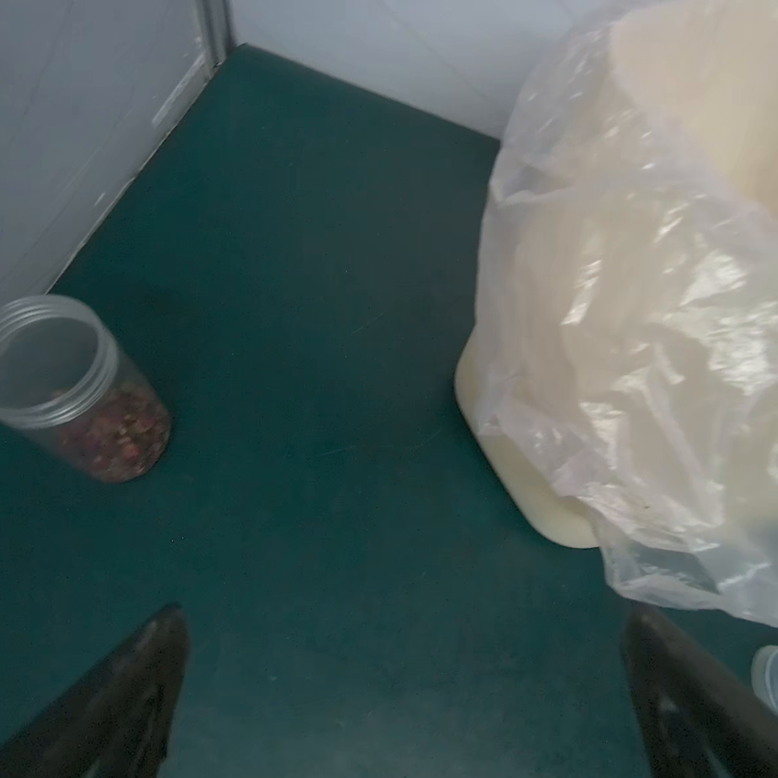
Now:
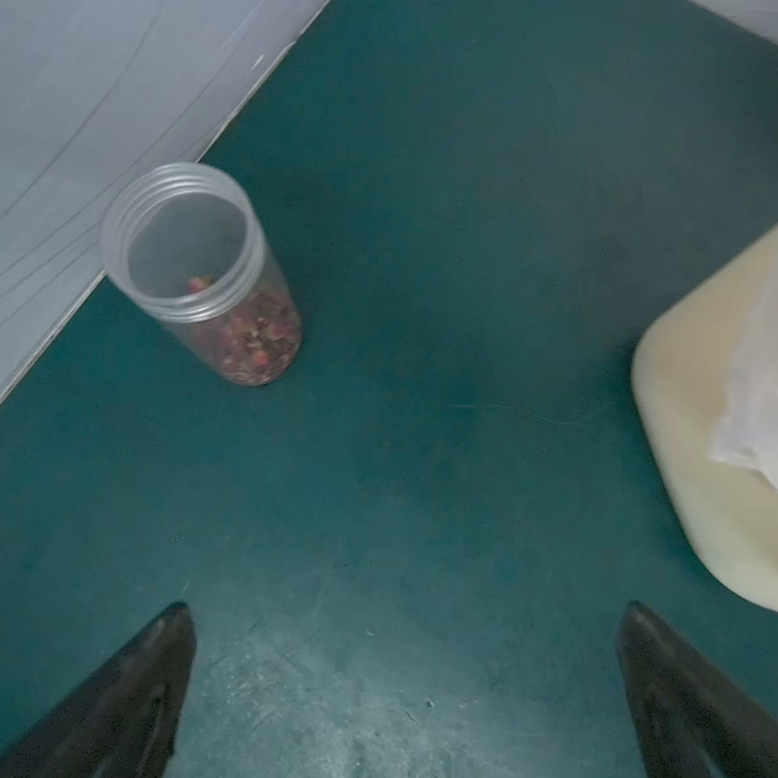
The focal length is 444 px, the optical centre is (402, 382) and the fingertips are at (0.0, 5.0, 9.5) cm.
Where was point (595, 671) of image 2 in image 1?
[474, 645]
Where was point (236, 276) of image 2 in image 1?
[94, 377]
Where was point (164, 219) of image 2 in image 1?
[19, 345]
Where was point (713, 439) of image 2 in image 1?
[477, 420]
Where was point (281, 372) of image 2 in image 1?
[154, 461]
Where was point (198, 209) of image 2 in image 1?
[52, 332]
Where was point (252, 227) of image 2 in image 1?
[103, 337]
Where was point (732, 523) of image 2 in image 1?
[534, 486]
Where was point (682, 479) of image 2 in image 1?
[501, 466]
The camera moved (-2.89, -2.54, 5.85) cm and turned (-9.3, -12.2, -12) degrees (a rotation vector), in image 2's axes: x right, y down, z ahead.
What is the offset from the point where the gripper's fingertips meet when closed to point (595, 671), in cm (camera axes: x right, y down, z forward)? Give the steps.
Same point in image 1: (474, 645)
Lens distortion: small
Corrected for the turn = (474, 645) rotated by (9.3, 12.2, 12) degrees = (517, 583)
Shift in y = 583 − 671 = -88 px
Pixels from centre = 583 − 382 = 201 px
Depth = (focal length × move down − pixels from centre × move ahead) ÷ shift = (444 × (-2.54) − 201 × 5.85) ÷ (-88) = (-1127.76 − 1175.85) ÷ (-88) = -2303.61 ÷ (-88) = 26.2 cm
Right of the camera ≈ 11.4 cm
Down from the camera ≈ 16.0 cm
From the fingertips = (right, down, depth) − fingertips = (11.4, 16.0, 26.2) − (0.0, 5.0, 9.5) = (11.4, 11.0, 16.7) cm
Between the fingers? no
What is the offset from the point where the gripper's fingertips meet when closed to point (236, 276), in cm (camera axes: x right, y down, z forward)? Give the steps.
Same point in image 1: (94, 377)
Lens distortion: small, but non-square pixels can throw off triangulation
Depth ≈ 18.4 cm
Right of the camera ≈ -6.9 cm
Down from the camera ≈ -4.1 cm
From the fingertips = (right, down, depth) − fingertips = (-6.9, -4.1, 18.4) − (0.0, 5.0, 9.5) = (-6.9, -9.1, 8.9) cm
Between the fingers? no
